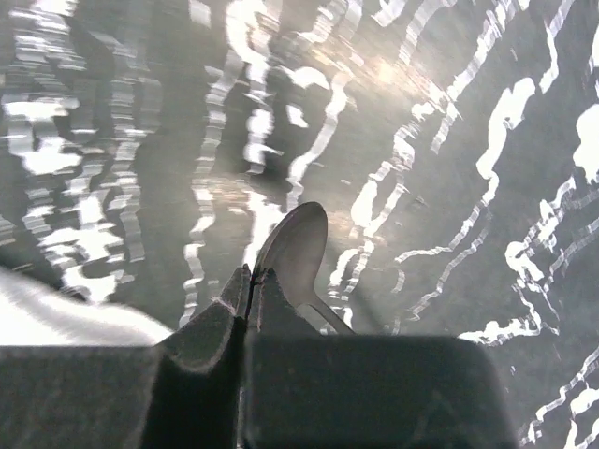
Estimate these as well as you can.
The point at (539, 339) appears at a camera distance of 281 millimeters.
Relative to the camera, the point at (76, 319) sits at a depth of 236 millimeters.
The point at (289, 116) is at a depth of 220 millimeters.
Seen from the camera, the point at (174, 234) lies at a depth of 242 millimeters.
